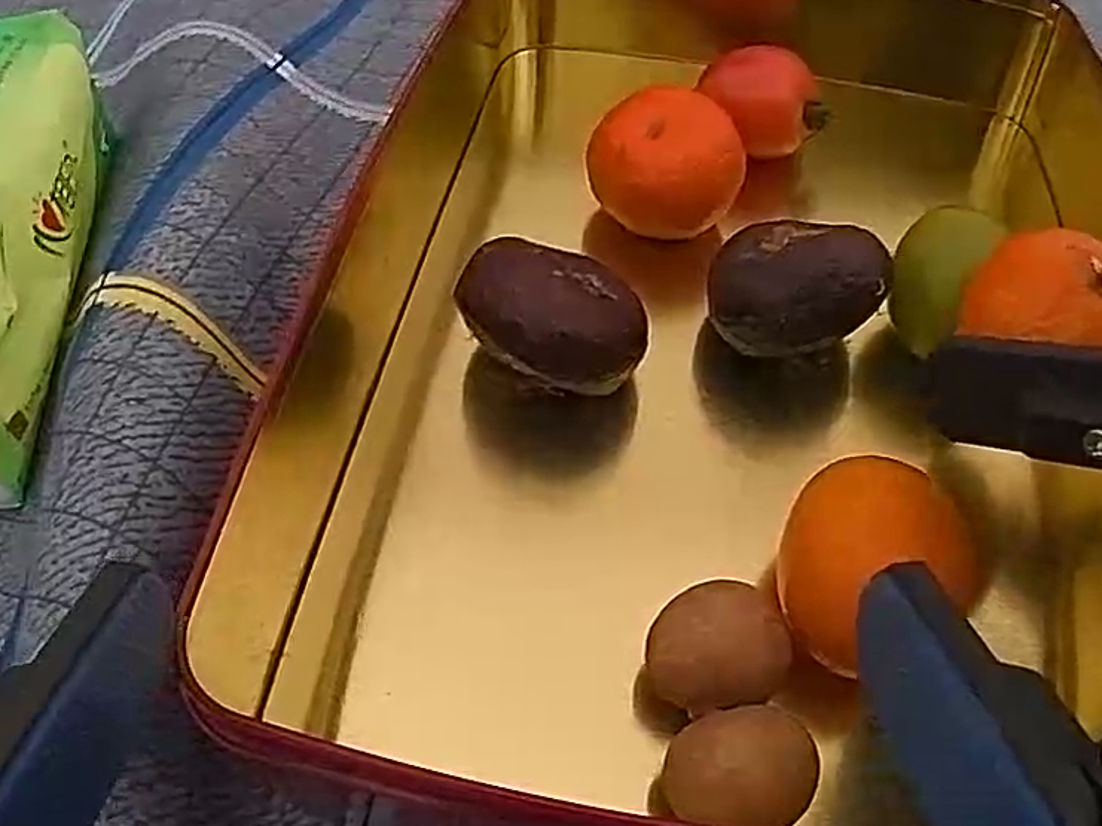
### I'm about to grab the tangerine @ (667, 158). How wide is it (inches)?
approx. 1.5 inches

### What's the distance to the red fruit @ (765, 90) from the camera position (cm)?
approx. 23.5 centimetres

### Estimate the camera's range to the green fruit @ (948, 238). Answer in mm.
approx. 186 millimetres

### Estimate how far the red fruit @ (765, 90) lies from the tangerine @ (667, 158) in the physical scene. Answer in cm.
approx. 4.5 centimetres

